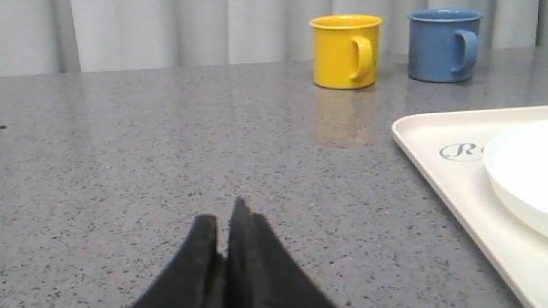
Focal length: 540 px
**Question:** To put the blue mug located at (443, 32) on the opposite side of the yellow mug located at (346, 38) in the camera's view, should it be moved right or left?
**Answer:** left

**Question:** From the camera's view, to catch the yellow mug located at (346, 38) before it topples sideways into the blue mug located at (443, 32), put the support on its right or left side?
**Answer:** right

**Question:** To fix the centring error on the round white plate located at (536, 160), should the camera be rotated right or left?
**Answer:** right

